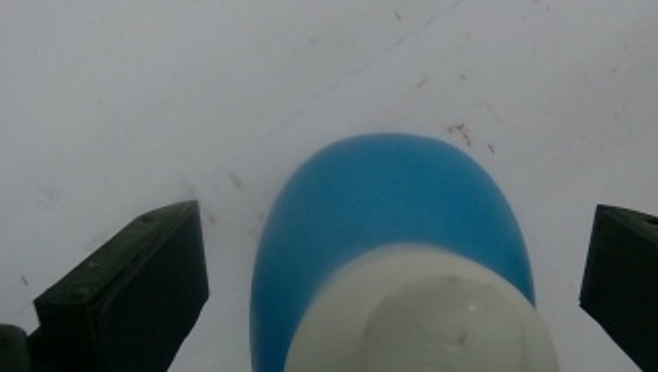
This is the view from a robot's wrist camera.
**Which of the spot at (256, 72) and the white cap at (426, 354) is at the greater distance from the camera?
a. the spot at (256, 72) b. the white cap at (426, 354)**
a

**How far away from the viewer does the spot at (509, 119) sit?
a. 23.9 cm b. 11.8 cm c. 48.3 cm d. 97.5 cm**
a

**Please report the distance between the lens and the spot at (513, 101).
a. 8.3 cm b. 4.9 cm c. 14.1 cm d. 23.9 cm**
d

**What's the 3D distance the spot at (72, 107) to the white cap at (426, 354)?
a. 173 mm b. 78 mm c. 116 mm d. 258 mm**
d

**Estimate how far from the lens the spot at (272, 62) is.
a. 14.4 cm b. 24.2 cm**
b

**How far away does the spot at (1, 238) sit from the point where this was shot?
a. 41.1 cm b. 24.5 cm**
b

